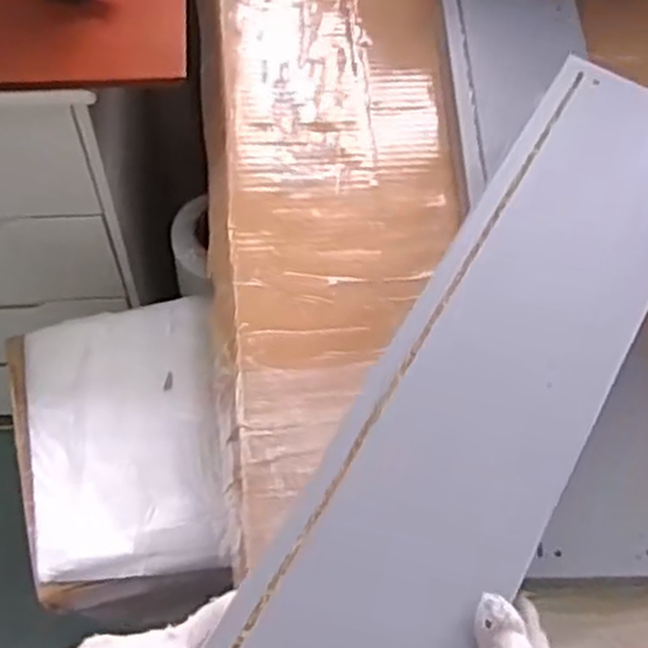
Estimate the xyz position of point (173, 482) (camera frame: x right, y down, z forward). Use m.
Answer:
(-0.153, 0.160, 0.796)

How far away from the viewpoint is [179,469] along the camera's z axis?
31.63 inches

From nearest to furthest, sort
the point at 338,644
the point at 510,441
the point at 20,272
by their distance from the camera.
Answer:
the point at 338,644, the point at 510,441, the point at 20,272

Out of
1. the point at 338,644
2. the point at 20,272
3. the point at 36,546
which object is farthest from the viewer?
the point at 20,272

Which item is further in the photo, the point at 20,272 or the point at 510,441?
the point at 20,272

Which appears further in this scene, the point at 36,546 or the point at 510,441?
the point at 36,546

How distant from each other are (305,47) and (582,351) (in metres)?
0.443

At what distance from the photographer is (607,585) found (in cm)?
59.1

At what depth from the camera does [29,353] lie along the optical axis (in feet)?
2.800

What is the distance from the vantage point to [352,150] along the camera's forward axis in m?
0.744

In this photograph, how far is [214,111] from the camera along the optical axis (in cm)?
78.2

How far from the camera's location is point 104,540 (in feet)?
2.484

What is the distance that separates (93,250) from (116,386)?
0.485 metres

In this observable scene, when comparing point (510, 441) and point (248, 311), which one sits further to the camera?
point (248, 311)

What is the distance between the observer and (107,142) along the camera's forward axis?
0.898 metres

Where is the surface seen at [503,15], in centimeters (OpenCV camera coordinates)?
(17.2, -29.5, 78.6)

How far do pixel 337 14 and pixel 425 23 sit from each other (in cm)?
9.0

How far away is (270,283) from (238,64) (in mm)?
241

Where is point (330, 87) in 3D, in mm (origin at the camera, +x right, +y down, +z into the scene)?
(6, -228, 780)

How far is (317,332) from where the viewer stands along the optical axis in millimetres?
649

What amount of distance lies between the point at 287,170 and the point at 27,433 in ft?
1.251

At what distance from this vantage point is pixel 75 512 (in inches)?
30.09

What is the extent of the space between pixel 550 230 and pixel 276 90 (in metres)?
0.322
